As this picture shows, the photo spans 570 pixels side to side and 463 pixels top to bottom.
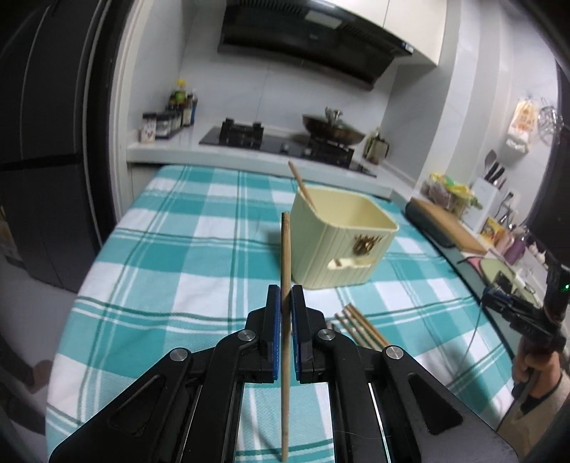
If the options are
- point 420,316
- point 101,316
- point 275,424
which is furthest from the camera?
point 420,316

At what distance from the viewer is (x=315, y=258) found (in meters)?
0.312

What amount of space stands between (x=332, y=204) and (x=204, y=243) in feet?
0.806

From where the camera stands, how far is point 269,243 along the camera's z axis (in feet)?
1.381

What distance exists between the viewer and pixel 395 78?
1005 millimetres

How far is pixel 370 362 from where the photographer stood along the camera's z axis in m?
0.060

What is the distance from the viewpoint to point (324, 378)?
0.061m

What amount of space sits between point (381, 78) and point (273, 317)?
1.516 meters

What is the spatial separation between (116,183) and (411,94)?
1468 mm

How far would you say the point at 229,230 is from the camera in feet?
1.389

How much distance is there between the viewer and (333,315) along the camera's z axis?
31.3cm

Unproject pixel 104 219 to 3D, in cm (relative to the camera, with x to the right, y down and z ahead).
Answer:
(-64.9, -5.8, 60.7)

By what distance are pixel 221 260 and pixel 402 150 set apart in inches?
45.05

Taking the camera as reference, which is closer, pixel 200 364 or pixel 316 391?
pixel 200 364

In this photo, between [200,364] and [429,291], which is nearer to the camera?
[200,364]

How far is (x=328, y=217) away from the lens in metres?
0.416

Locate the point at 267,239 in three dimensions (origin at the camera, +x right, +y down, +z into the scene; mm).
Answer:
(-31, 8, 429)

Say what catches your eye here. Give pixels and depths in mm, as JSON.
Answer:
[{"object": "cream utensil holder", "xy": [341, 245], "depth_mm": 302}, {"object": "wooden chopstick", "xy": [285, 256], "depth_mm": 142}]
